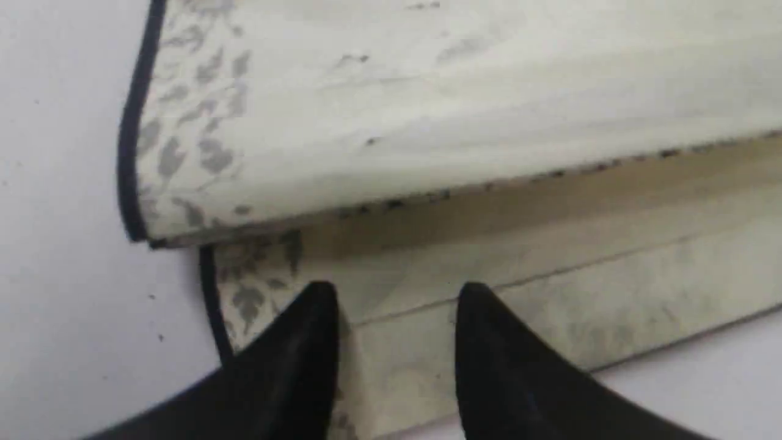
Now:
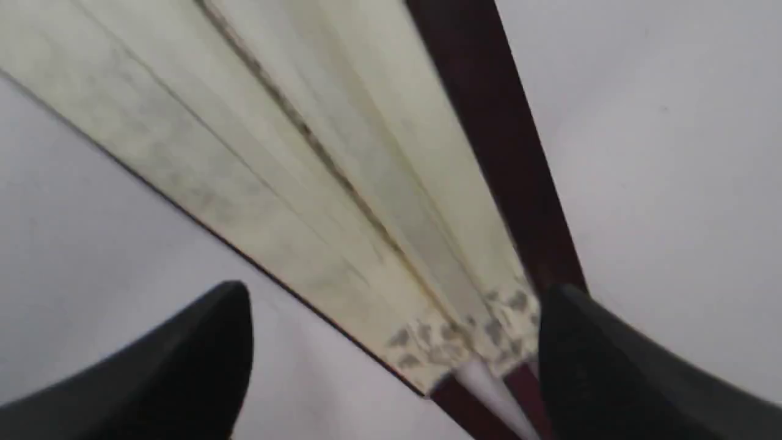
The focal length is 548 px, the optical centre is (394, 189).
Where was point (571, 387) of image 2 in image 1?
on the gripper
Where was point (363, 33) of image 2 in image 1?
out of view
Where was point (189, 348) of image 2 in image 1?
on the gripper
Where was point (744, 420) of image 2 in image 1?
on the gripper
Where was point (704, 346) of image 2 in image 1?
out of view
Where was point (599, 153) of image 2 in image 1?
out of view
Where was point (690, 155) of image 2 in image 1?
out of view
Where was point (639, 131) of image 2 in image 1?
out of view
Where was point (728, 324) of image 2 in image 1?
out of view
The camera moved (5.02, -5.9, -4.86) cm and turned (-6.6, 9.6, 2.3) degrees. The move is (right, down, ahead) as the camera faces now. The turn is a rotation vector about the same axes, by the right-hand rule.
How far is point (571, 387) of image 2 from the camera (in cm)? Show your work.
Same point in image 1: it moves with the camera, so can't triangulate
Depth by eye ≈ 10.1 cm
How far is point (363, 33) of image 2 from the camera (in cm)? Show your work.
Same point in image 1: out of view, so can't triangulate
Depth by eye ≈ 15.6 cm
